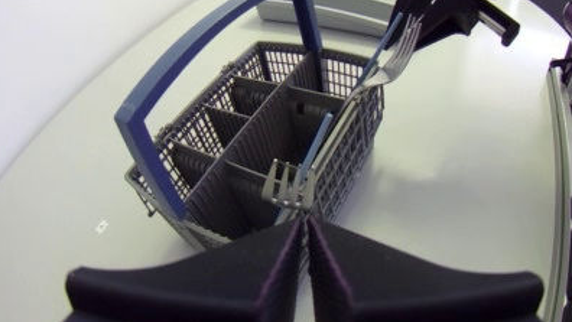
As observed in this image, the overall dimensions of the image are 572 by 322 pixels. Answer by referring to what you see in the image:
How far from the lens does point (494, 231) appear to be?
0.928 feet

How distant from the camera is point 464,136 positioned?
367 millimetres

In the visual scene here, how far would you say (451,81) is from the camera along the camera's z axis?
1.424 feet

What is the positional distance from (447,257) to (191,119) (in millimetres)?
282

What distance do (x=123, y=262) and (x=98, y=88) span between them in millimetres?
440

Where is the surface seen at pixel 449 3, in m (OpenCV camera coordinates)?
(0.146, -0.140, 0.242)

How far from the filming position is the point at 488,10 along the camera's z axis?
23.1cm

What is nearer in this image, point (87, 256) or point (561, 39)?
point (87, 256)

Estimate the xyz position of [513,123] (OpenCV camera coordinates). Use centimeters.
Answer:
(30.6, -4.6, 36.4)

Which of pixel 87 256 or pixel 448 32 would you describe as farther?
pixel 87 256

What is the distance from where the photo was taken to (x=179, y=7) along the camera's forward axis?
0.826 m

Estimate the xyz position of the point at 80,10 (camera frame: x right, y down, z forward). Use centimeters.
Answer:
(-46.9, -32.5, 57.3)

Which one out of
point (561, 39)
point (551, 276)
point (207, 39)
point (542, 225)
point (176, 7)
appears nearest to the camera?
point (207, 39)

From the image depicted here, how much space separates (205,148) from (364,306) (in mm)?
314

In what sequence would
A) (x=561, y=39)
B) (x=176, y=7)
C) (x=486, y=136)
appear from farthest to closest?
(x=176, y=7)
(x=561, y=39)
(x=486, y=136)

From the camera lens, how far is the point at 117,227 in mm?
376

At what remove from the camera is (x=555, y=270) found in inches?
8.98

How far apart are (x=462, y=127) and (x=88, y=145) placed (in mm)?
581

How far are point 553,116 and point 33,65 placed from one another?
3.081 feet

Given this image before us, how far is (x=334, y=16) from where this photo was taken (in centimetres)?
54.6

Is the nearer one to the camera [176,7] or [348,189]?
[348,189]

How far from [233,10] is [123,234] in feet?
0.996

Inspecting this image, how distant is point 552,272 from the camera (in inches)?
9.15
